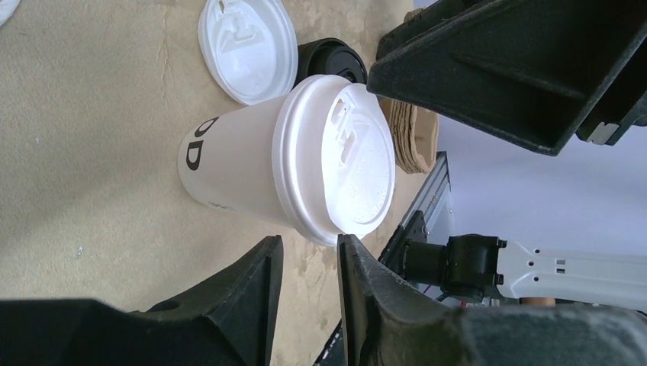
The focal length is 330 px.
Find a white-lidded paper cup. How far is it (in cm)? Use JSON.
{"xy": [286, 162], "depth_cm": 13.9}
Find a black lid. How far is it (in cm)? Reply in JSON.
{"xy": [326, 56], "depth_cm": 28.4}
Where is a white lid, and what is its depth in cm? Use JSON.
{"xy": [246, 32], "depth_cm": 25.1}
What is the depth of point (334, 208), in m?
0.149
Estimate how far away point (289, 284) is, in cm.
31.2
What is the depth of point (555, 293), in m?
0.373
